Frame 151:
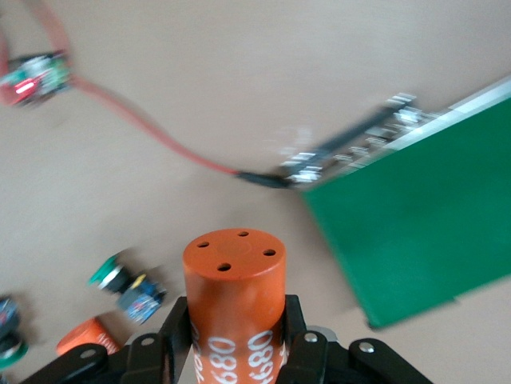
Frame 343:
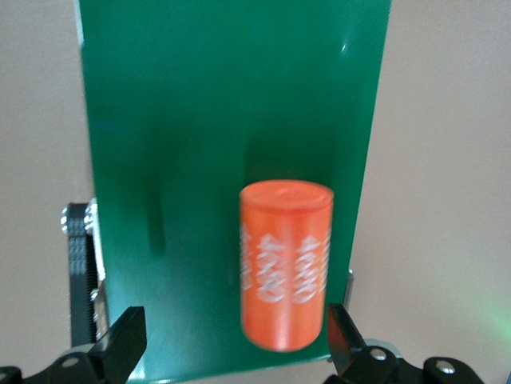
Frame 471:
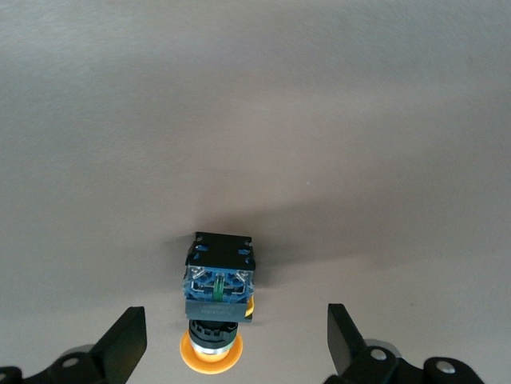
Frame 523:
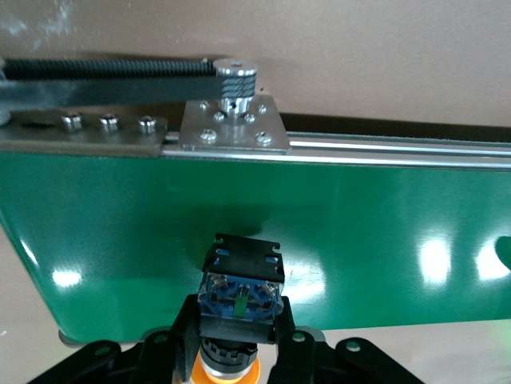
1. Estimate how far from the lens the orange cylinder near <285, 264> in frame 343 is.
Approximately 14.7 cm.
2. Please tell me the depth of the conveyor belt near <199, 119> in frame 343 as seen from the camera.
Close to 15.5 cm.
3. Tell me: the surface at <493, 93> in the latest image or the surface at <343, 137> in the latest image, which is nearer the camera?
The closer one is the surface at <343, 137> in the latest image.
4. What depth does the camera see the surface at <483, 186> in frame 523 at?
About 15.9 cm.
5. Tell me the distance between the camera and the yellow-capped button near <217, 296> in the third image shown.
About 15.6 cm from the camera.
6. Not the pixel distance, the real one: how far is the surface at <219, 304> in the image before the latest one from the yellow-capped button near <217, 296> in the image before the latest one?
~0.6 cm
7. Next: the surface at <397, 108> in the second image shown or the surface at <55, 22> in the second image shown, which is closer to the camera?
The closer one is the surface at <55, 22> in the second image shown.
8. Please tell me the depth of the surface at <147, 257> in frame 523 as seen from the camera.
I'd say 16.2 cm.
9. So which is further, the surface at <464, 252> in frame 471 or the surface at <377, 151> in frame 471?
That's the surface at <464, 252> in frame 471.
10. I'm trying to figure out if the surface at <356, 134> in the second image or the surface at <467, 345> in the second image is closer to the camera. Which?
I'd say the surface at <356, 134> in the second image.
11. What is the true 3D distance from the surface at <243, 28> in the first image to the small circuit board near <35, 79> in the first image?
Just about 20.8 cm.
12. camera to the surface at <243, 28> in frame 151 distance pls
Maybe 28.6 cm.
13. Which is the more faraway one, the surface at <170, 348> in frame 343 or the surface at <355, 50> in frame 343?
I'd go with the surface at <170, 348> in frame 343.
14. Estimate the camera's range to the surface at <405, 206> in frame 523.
Estimated at 16.1 cm.
